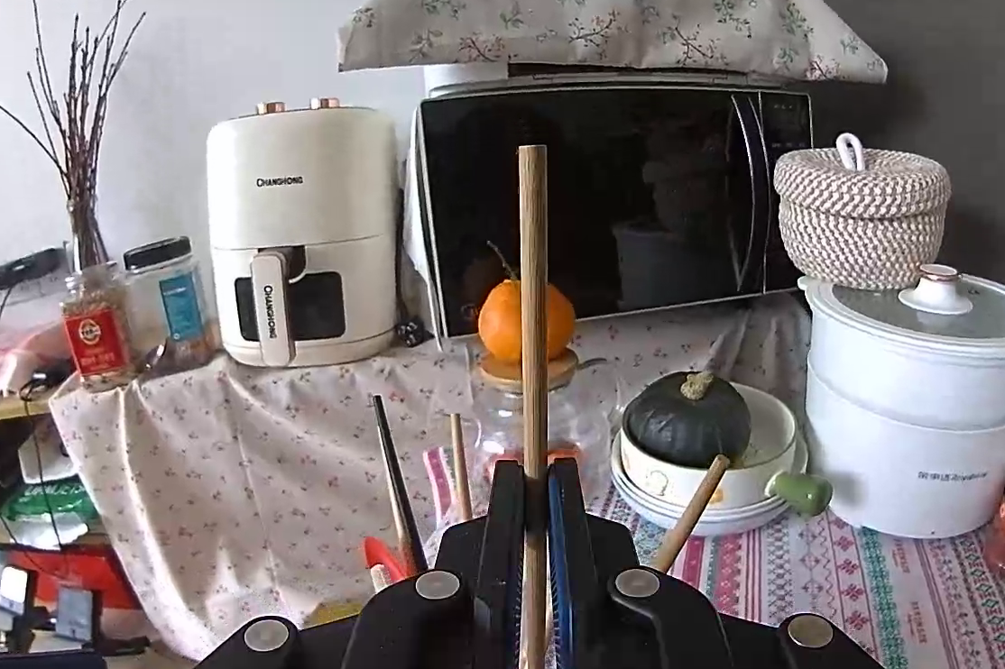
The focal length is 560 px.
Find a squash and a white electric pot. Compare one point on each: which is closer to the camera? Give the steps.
Squash: pixel (687, 417), depth ≈ 41.2 cm
White electric pot: pixel (923, 381), depth ≈ 31.2 cm
Comparison: 31.2 < 41.2
Answer: white electric pot
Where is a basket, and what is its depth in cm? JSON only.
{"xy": [862, 218], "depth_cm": 38.0}
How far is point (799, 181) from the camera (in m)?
0.406
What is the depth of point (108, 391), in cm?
52.9
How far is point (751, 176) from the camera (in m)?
0.566
